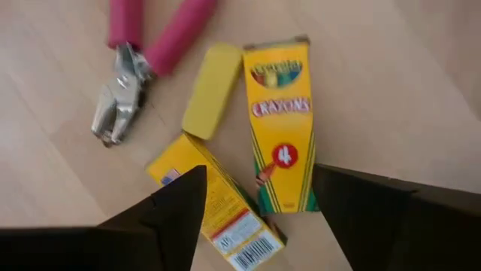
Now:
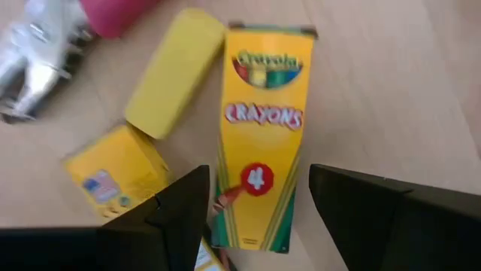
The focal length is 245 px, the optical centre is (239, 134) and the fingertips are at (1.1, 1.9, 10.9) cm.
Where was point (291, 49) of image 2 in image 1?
[291, 55]
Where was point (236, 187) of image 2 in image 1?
[270, 164]
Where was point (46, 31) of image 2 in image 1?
[125, 80]
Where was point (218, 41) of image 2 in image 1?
[238, 62]
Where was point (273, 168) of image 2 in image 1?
[296, 145]
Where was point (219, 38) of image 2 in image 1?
[239, 60]
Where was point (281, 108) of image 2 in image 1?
[292, 99]
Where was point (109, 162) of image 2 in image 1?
[176, 162]
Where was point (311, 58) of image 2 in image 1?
[308, 58]
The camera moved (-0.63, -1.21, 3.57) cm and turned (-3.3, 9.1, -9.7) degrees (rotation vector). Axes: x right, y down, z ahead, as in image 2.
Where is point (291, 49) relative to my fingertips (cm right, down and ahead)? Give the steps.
In image 1: (291, 55)
Lens distortion: small
Without the rotation = (291, 55) rotated by (3.3, -9.1, 9.7) degrees = (266, 48)
Shift in x = 266 − 291 = -25 px
Pixels from centre = 266 − 239 = 27 px
Depth = (focal length × move right − pixels from centre × move ahead) / shift = (245 × (-0.63) − 27 × 3.57) / (-25) = (-154.35 − 96.39) / (-25) = -250.74 / (-25) = 10.0 cm
Right of the camera = (x − centre x) × depth / focal length = (291 − 239) × 10.0 / 245 = 2.1 cm
Down from the camera = (y − centre y) × depth / focal length = (49 − 134) × 10.0 / 245 = -3.5 cm
From the fingertips = (right, down, depth) − fingertips = (2.1, -3.5, 10.0) − (1.1, 1.9, 10.9) = (1.0, -5.4, -0.9) cm
If I closed now, would that point be between the fingertips? no
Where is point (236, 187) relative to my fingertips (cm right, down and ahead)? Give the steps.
In image 1: (270, 164)
Lens distortion: small
Without the rotation = (270, 164) rotated by (3.3, -9.1, 9.7) degrees = (227, 151)
Shift in y = 151 − 187 = -36 px
Pixels from centre = 151 − 134 = 17 px
Depth = (focal length × move down − pixels from centre × move ahead) / shift = (245 × (-1.21) − 17 × 3.57) / (-36) = (-296.45 − 60.69) / (-36) = -357.14 / (-36) = 9.9 cm
Right of the camera = (x − centre x) × depth / focal length = (236 − 239) × 9.9 / 245 = -0.1 cm
Down from the camera = (y − centre y) × depth / focal length = (187 − 134) × 9.9 / 245 = 2.1 cm
From the fingertips = (right, down, depth) − fingertips = (-0.1, 2.1, 9.9) − (1.1, 1.9, 10.9) = (-1.2, 0.2, -1.0) cm
If I closed now, would that point be between the fingertips? yes
